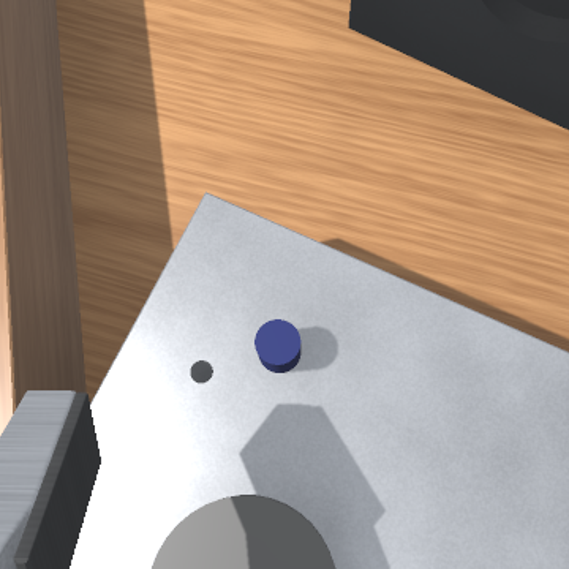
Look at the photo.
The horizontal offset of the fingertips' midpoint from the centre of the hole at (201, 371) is 0.036 metres.
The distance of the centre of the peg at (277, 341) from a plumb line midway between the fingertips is 0.025 metres.
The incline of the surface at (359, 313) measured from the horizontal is 0°.
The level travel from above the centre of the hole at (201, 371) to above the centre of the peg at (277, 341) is 0.020 metres.
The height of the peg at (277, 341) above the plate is 0.014 metres.
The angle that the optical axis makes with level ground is 75°.
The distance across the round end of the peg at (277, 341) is 0.011 metres.
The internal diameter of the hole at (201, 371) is 0.006 metres.
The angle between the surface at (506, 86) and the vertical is 0°.
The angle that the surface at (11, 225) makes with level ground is 88°.
